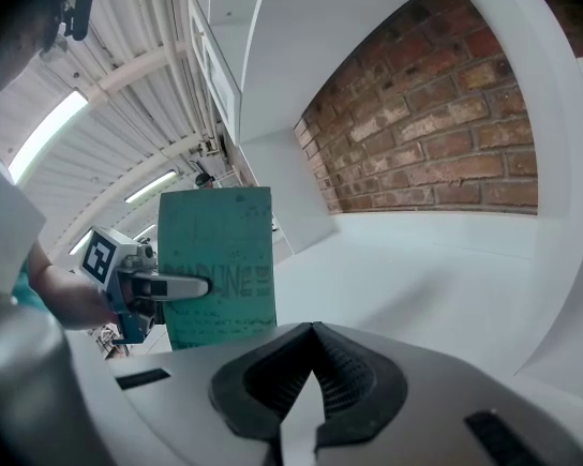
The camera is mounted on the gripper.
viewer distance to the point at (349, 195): 65.9 cm.
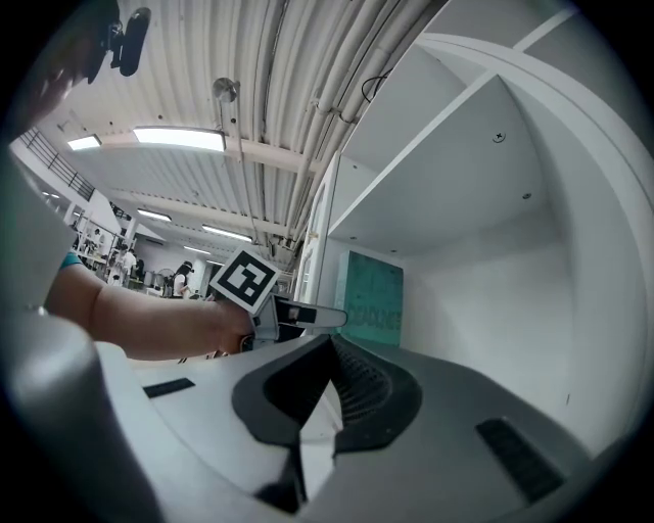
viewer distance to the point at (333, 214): 40.4 cm.
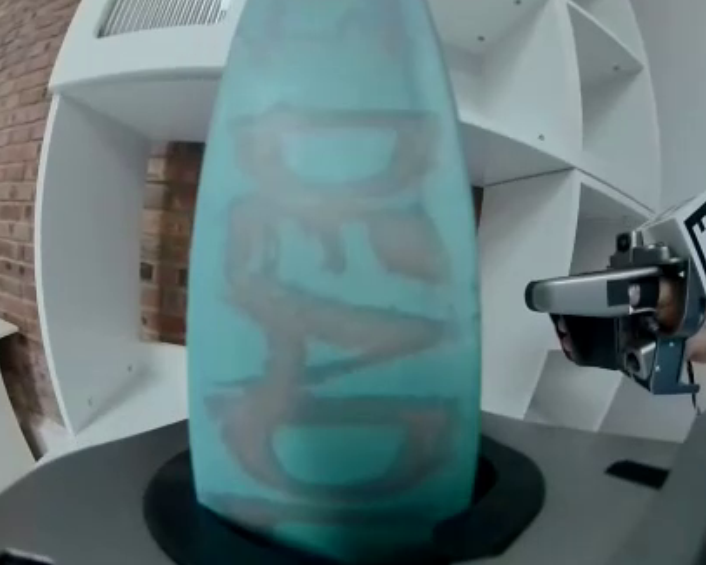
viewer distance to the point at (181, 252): 52.4 cm.
